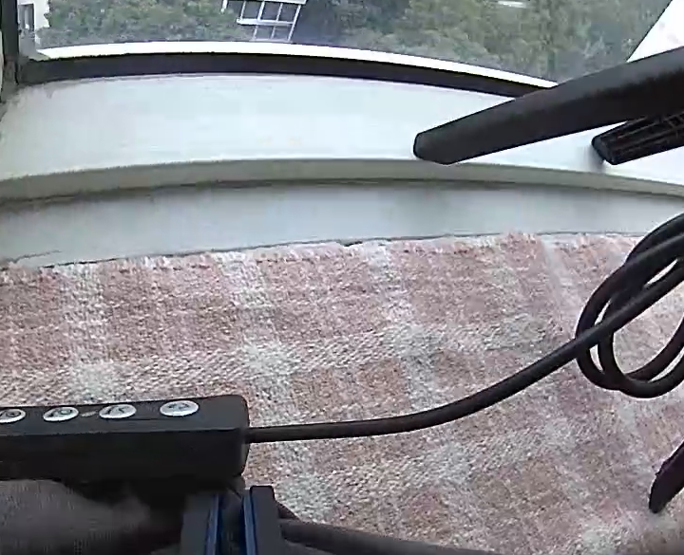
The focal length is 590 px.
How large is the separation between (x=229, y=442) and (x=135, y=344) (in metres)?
0.084

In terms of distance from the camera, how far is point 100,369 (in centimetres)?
16.8

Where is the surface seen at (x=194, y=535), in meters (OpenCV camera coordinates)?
(-0.025, 0.045, 0.092)

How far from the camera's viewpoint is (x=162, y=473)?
10.3 centimetres

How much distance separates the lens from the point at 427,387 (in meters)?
0.206

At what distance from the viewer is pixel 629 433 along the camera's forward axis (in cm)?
23.6

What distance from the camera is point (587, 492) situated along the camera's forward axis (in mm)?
212

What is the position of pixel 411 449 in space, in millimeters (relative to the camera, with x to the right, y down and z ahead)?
(25, 58, 195)

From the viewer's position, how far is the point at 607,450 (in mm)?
226

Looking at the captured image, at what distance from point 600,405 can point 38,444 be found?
22.4 cm

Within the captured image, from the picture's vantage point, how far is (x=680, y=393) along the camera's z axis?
26.4 centimetres

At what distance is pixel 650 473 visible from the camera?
23.0cm

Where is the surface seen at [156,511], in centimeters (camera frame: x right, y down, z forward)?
(-3.7, 4.8, 10.8)

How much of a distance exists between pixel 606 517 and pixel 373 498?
0.108 metres

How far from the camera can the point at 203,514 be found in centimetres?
10.0
